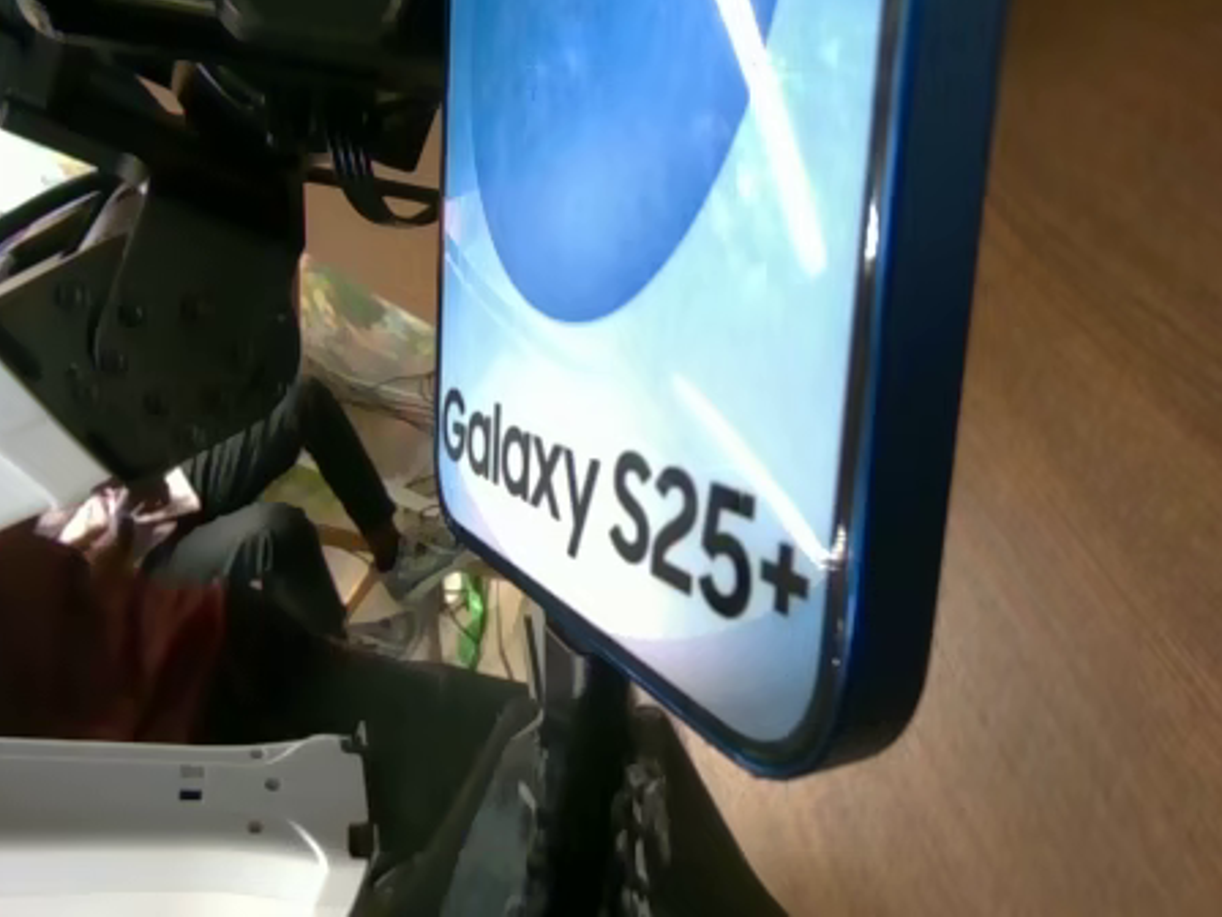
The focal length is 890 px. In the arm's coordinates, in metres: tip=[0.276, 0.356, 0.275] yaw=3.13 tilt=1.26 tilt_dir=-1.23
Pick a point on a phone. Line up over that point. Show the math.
Phone: at (718, 94)
Where the gripper would land: right of the picture
Offset right in the picture ≈ 0.052 m (measured in the arm's xy plane; from this camera angle, the point appears left of the landing spot)
Offset up in the picture ≈ 0.022 m
Picture right, in the arm's axes = (cos(yaw), sin(yaw)) = (cos(3.13), sin(3.13)) = (-1.000, 0.012)
Picture up, in the arm's axes = (-sin(yaw), cos(yaw)) = (-0.012, -1.000)
Move = offset right × picture right + offset up × picture up = 0.052 × (-1.000, 0.012) + 0.022 × (-0.012, -1.000) = (-0.052, -0.021) m
Goal = tip + move = (0.276, 0.356) + (-0.052, -0.021) = (0.224, 0.335) m
Length of the move = √((-0.052)² + (-0.021)²) = 0.056 m
Lined up to begin with (within 0.02 m)? 0.056 ≥ 0.02, so no
